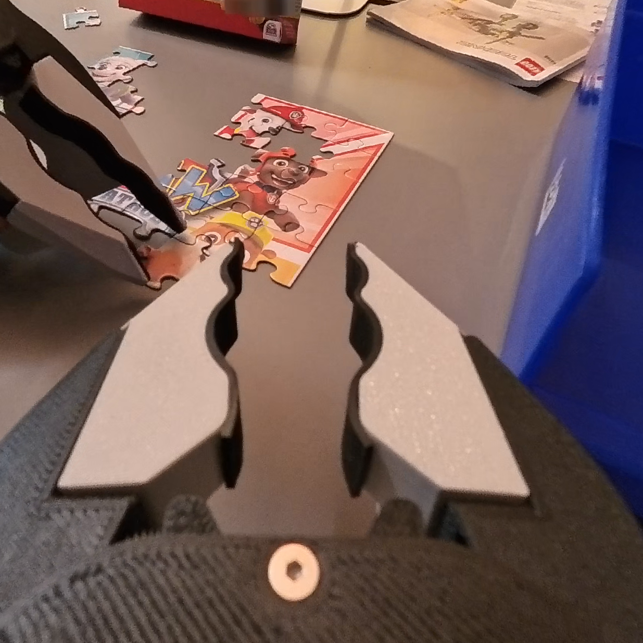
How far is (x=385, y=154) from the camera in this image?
0.291 m

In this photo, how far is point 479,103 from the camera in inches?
13.14

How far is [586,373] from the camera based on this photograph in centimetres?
20.4

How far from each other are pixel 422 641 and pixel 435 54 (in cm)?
45.0

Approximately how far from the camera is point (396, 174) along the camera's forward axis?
0.917 ft

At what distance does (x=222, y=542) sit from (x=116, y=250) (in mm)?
167

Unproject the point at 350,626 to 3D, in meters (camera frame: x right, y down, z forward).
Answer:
(0.003, 0.033, 0.049)

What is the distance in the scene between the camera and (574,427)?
0.444 ft

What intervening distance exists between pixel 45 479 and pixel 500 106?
0.384 metres

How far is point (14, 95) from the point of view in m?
0.178

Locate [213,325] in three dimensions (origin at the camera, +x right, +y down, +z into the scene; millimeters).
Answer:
(-25, 0, 94)

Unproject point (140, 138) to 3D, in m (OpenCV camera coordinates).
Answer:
(-0.132, -0.134, 0.285)

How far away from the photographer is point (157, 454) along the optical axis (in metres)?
0.068

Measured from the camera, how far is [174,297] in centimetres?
10.2

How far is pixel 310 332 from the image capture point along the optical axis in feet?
0.680
